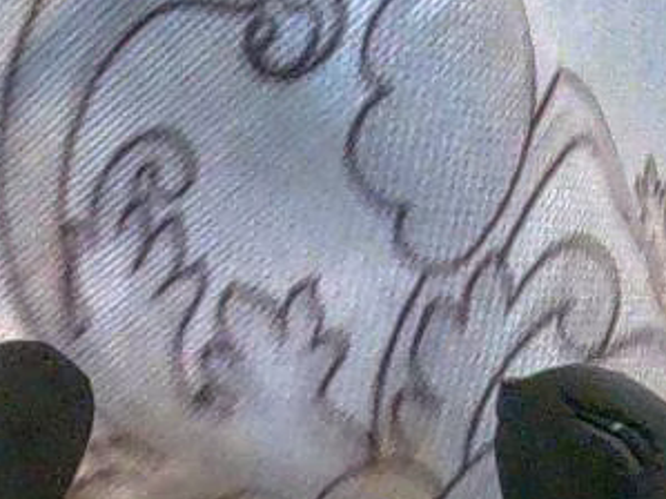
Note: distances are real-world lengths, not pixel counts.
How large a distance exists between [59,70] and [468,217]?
0.058 meters

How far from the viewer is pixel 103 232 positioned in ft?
0.372

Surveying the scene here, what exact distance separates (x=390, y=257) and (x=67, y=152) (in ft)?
0.148

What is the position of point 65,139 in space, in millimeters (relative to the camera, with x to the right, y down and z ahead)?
(-33, -14, 110)

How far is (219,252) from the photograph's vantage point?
4.63 inches

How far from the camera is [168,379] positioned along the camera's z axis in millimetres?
118

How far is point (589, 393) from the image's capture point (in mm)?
90

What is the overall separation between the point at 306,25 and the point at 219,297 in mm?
36

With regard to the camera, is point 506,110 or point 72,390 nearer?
point 72,390

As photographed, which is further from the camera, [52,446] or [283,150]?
[283,150]

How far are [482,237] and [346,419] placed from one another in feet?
0.104

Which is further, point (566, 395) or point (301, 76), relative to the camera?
point (301, 76)

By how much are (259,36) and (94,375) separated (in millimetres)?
48

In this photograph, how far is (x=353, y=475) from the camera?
5.04 inches

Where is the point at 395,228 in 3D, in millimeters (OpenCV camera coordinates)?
(8, -3, 125)

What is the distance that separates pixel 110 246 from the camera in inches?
4.48

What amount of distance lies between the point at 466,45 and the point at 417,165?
17mm

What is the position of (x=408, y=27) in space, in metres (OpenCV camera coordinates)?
(0.009, -0.028, 0.120)

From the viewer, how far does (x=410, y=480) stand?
0.132 metres

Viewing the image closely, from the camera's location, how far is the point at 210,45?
0.113 meters

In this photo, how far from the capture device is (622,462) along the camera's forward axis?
80 millimetres
